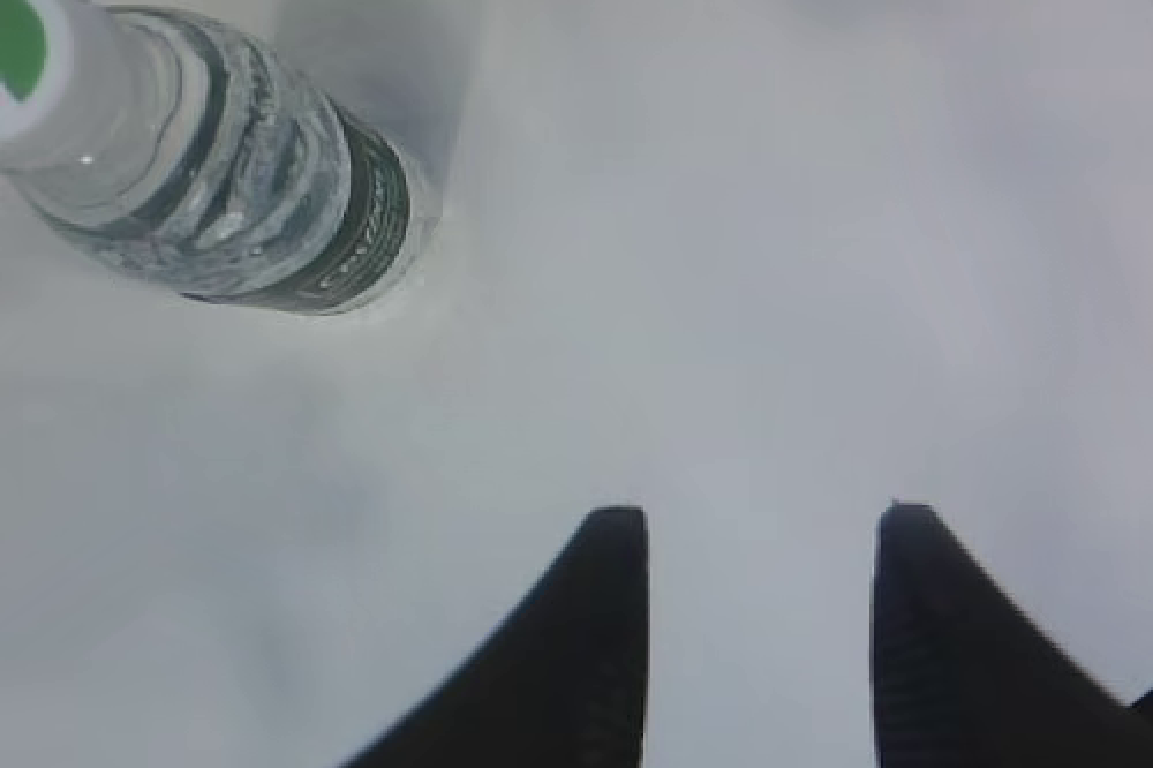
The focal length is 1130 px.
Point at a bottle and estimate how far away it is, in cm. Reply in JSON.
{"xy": [181, 155], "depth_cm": 22.5}
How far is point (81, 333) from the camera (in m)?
0.357
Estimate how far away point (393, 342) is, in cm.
35.9
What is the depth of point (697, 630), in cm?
35.5
